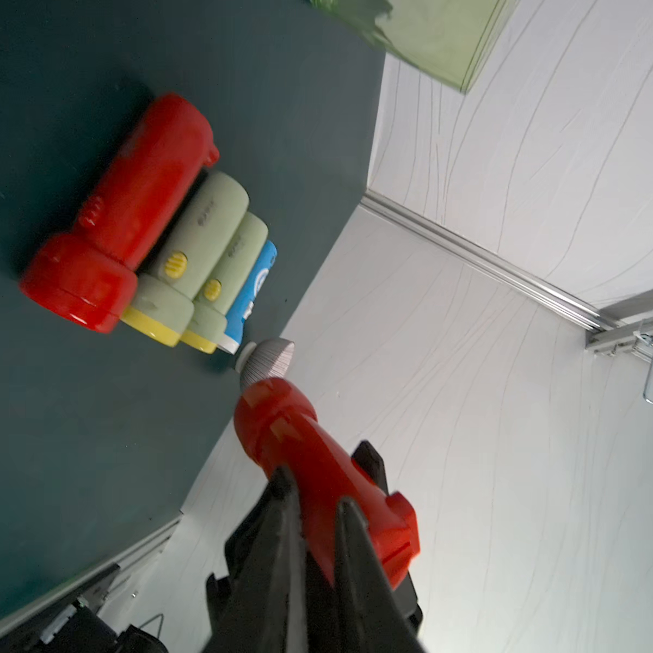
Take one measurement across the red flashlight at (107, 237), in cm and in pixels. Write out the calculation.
Real span ≈ 11.9 cm
Edges: (60, 315), (190, 103)
Apparent span = √((190 − 60)² + (315 − 103)²) = 249 px
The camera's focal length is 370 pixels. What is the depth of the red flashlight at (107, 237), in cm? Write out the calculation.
Distance from the camera = focal length × real span / apparent span = 370 × 11.9 / 249 = 17.7 cm
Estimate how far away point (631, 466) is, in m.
0.702
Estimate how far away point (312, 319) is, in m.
0.788
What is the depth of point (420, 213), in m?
0.806
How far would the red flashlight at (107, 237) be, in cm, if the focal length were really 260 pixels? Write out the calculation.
Distance from the camera = focal length × real span / apparent span = 260 × 11.9 / 249 = 12.4 cm
